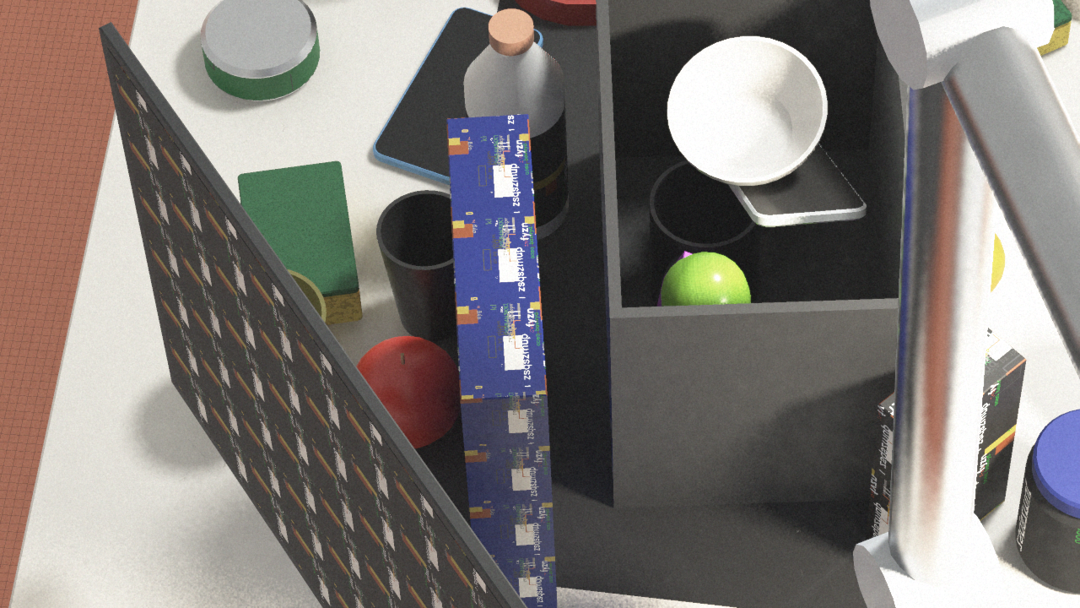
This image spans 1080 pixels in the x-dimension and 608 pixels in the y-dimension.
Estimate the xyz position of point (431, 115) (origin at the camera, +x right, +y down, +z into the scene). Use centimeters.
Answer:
(-7.8, -13.6, 248.1)

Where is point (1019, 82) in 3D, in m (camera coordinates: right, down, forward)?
(0.227, -0.105, 1.625)

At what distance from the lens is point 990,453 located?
87.11 inches

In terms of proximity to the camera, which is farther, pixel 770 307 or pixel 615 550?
pixel 615 550

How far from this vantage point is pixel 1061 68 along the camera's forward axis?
8.206 feet

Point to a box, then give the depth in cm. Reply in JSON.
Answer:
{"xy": [502, 350], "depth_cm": 204.0}

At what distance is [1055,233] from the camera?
5.298ft

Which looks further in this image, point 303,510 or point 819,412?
point 819,412

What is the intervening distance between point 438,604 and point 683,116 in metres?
0.57

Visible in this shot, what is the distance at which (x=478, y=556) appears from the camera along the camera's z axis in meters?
1.71

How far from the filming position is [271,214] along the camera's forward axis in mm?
2395

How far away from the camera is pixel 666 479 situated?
2.27m

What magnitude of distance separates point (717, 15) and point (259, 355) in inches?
21.19

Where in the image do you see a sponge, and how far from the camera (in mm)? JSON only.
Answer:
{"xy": [308, 229], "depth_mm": 2387}

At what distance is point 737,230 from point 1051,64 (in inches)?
11.45

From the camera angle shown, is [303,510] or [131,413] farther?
[131,413]

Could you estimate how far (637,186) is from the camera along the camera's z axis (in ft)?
8.02

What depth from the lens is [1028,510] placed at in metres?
2.21

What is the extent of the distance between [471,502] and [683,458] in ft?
0.63
